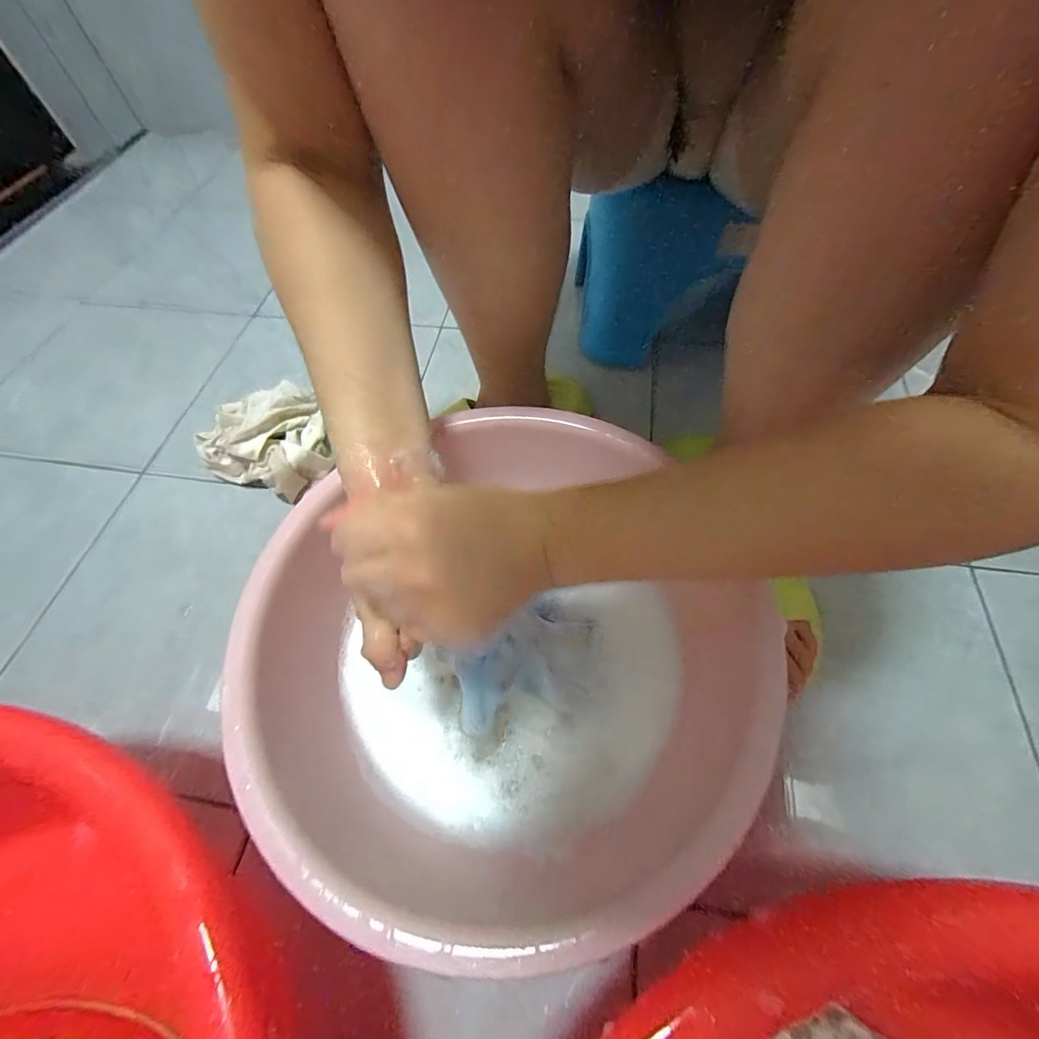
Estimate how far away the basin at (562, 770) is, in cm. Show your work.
Endpoints: (218, 706), (788, 706)
Real span ~ 42.8 cm
Span in the image = 788 - 218 = 570 px
Focal length ~ 450 px
Distance = focal length * real span / span in the image = 450 * 42.8 / 570 = 33.8 cm
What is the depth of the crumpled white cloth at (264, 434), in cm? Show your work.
Endpoints: (202, 462), (322, 415)
Real span ~ 15.0 cm
Span in the image = sqrt((322 - 202)**2 + (462 - 415)**2) = 129 px
Distance = focal length * real span / span in the image = 450 * 15.0 / 129 = 52.3 cm
